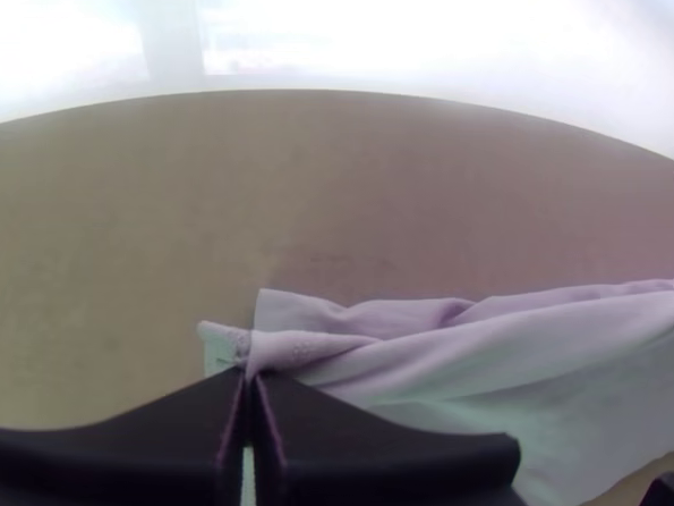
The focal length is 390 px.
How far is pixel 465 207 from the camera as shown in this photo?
282 millimetres

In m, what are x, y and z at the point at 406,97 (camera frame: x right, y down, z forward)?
(0.064, -0.132, 0.314)

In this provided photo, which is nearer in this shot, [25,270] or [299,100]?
[25,270]

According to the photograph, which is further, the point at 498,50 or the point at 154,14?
the point at 498,50

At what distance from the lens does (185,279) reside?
0.716 feet

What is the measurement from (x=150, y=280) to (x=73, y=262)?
0.056m

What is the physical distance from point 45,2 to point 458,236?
0.496 metres

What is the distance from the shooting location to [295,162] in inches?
10.41

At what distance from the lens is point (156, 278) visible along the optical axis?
0.215 meters

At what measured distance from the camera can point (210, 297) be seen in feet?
0.714

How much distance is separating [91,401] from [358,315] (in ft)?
0.535

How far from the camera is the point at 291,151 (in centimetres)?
26.7

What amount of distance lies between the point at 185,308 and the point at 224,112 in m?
0.150

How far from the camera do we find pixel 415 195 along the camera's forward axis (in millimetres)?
275

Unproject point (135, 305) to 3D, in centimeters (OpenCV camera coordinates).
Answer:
(-11.7, 3.1, 20.5)

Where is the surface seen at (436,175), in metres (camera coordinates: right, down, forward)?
(0.077, -0.058, 0.287)

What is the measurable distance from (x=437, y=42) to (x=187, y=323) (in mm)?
470

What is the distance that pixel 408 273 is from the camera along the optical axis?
251 millimetres

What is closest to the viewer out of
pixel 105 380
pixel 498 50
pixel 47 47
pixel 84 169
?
pixel 105 380

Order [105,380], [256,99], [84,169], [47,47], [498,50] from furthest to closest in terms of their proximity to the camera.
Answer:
[498,50] → [47,47] → [256,99] → [84,169] → [105,380]

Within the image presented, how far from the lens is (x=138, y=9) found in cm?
35.0

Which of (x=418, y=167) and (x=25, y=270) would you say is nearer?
(x=25, y=270)

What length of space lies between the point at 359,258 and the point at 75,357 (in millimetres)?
186
